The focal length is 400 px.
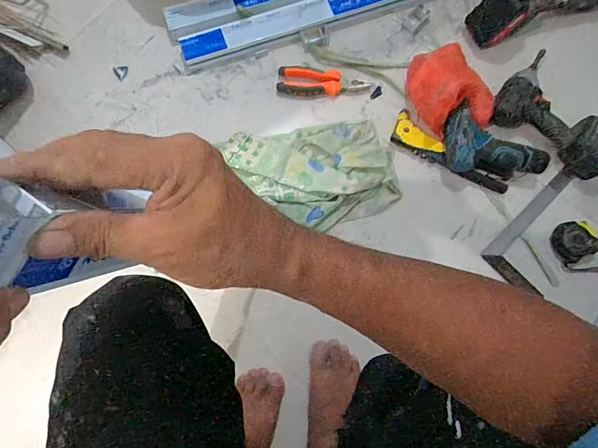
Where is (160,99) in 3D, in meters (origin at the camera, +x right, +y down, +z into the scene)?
(-0.299, -0.268, 0.844)

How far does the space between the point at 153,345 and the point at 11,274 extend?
0.804 feet

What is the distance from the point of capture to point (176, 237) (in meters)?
0.207

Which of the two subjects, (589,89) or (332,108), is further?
(589,89)

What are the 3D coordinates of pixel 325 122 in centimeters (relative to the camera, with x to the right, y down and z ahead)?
(5.6, -21.3, 83.9)

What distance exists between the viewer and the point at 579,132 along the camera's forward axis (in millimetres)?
815

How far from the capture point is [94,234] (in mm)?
204

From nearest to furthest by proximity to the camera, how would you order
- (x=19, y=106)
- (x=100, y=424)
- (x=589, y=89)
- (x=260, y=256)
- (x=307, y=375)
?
(x=260, y=256) → (x=100, y=424) → (x=307, y=375) → (x=19, y=106) → (x=589, y=89)

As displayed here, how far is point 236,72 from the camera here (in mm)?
857

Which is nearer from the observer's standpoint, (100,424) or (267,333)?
(100,424)

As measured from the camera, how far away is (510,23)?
813 millimetres

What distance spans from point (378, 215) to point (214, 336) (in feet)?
1.272

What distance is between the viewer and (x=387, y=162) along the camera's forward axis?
2.629 feet

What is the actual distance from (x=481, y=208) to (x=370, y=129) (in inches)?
10.63

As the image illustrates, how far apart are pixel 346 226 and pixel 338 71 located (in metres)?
0.328

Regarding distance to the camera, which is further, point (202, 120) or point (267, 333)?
point (202, 120)

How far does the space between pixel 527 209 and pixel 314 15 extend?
60.3 cm

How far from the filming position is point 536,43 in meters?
0.838

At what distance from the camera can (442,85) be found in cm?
75.6

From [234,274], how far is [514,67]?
84.5cm

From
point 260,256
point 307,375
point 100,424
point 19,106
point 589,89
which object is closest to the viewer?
point 260,256

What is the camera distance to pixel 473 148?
76.8cm

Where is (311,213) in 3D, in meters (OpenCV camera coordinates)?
(0.025, -0.020, 0.797)
